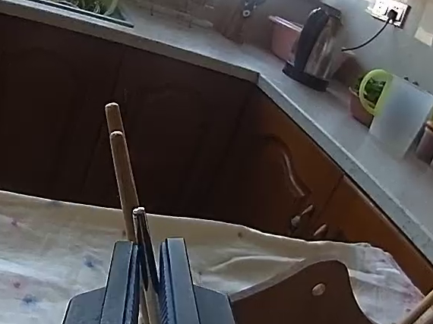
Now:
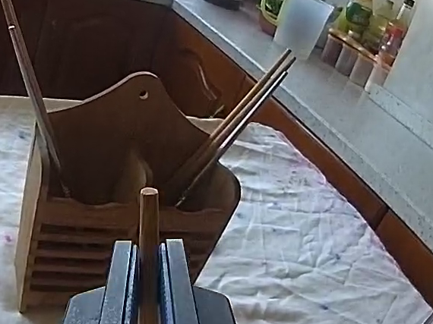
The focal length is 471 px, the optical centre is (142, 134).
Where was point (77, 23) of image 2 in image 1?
[151, 93]
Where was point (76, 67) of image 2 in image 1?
[145, 141]
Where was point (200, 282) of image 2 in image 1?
out of view
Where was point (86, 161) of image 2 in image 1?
out of view
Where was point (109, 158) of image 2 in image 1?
out of view
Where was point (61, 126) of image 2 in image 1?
out of view
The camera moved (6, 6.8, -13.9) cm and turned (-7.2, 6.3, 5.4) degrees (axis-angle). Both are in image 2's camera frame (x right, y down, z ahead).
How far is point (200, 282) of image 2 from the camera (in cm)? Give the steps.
Match in image 1: out of view, so can't triangulate
Depth ~ 43.1 cm
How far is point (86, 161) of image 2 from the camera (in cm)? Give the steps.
Match in image 1: out of view, so can't triangulate
Depth ~ 35.0 cm
